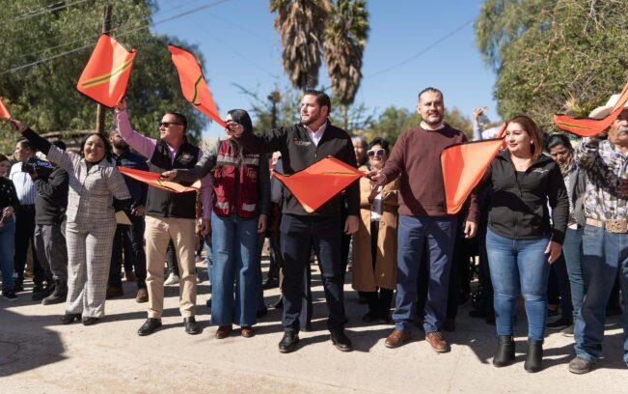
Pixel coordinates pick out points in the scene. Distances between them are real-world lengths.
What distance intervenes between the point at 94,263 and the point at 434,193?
3.52m

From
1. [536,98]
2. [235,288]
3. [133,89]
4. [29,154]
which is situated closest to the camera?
[235,288]

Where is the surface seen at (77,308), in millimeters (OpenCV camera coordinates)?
(-2495, 1175, 5241)

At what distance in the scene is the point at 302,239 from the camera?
14.4ft

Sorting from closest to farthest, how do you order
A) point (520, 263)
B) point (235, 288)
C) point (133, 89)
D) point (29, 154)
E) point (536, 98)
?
point (520, 263), point (235, 288), point (29, 154), point (536, 98), point (133, 89)

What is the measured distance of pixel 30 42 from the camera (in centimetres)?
2058

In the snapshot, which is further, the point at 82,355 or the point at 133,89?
the point at 133,89

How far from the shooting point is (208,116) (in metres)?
4.18

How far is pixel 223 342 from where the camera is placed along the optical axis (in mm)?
4623

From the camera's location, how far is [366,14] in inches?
1015

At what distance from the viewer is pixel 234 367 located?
13.2ft

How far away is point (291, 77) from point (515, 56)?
35.9 feet

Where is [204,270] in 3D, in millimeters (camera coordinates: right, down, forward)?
(-1872, 1266, 8524)

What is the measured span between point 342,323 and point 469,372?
1.14 metres

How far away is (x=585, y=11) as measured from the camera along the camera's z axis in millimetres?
10039

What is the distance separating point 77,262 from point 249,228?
2.03 meters

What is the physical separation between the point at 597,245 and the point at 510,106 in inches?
623

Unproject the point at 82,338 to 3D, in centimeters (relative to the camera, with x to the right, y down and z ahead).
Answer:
(-220, 135, 473)

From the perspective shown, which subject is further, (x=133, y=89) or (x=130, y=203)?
(x=133, y=89)

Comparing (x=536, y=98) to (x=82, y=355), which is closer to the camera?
(x=82, y=355)

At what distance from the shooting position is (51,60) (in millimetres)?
20477

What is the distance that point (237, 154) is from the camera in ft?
15.3

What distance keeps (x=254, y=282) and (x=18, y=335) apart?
93.1 inches
